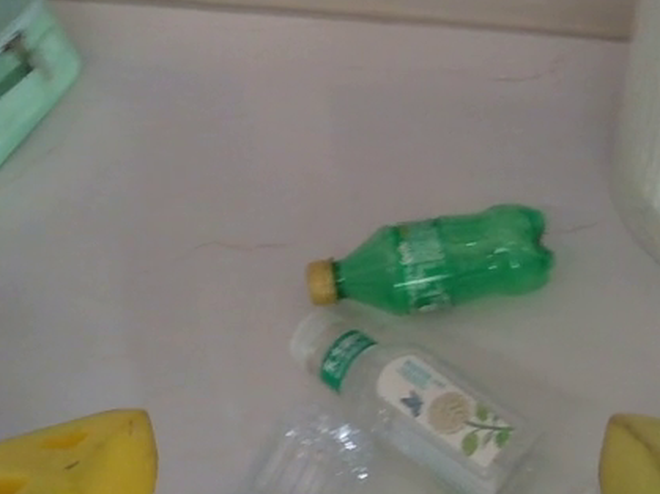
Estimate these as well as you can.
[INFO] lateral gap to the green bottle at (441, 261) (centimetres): right: 4.1
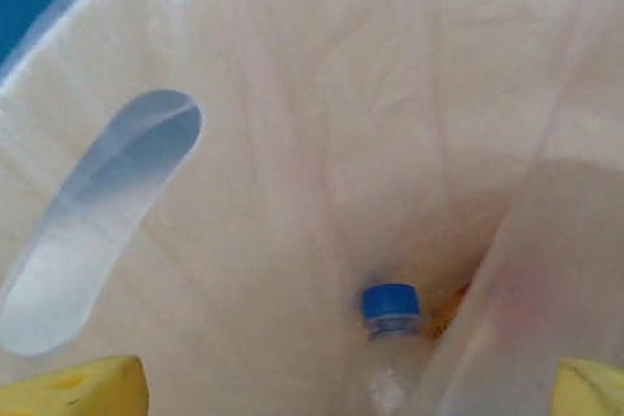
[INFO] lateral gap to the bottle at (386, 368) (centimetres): right: 2.0
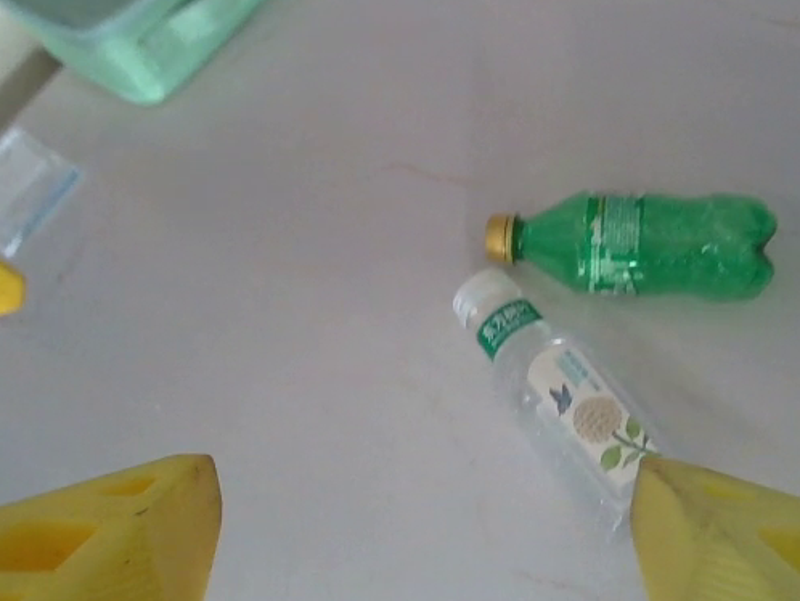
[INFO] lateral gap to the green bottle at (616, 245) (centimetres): right: 10.6
